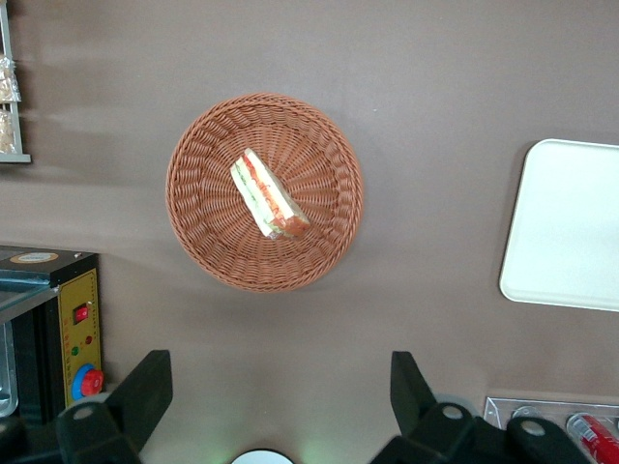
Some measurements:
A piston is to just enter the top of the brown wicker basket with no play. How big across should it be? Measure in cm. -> 27.3
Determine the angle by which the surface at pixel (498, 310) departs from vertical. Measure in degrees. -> 90
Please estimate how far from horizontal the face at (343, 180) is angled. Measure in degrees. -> 57
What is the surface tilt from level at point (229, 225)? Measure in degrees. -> 1
